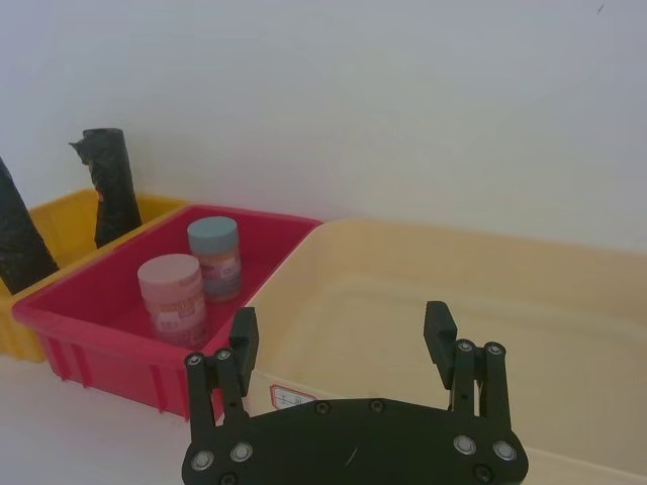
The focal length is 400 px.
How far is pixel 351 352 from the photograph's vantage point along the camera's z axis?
360mm

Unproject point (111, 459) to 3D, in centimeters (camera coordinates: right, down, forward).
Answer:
(-14.3, 14.9, 27.1)

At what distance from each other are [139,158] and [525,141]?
443 mm

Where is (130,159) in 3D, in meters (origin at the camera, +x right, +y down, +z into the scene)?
(-0.245, -0.109, 0.513)

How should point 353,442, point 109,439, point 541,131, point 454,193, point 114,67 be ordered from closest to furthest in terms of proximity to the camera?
point 353,442, point 109,439, point 541,131, point 454,193, point 114,67

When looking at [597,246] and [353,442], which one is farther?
[597,246]

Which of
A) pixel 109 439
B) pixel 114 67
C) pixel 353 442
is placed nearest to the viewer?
pixel 353 442

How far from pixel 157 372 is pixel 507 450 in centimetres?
23.4

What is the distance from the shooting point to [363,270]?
443 mm

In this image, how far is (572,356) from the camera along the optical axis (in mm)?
345

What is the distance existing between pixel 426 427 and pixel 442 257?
1.040 ft

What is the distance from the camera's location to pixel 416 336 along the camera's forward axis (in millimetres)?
373

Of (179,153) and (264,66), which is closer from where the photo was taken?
(264,66)

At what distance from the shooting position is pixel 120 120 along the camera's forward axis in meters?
0.490

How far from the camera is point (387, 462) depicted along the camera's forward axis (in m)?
0.101

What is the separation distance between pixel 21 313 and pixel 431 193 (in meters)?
0.368

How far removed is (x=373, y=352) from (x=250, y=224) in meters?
0.205

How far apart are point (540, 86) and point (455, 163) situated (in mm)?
93

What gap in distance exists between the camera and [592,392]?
0.313 metres

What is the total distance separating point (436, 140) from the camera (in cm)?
37.7

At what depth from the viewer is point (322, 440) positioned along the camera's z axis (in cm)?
10.8

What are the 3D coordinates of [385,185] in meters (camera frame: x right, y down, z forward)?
(0.068, -0.060, 0.416)

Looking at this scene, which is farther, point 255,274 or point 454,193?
point 255,274
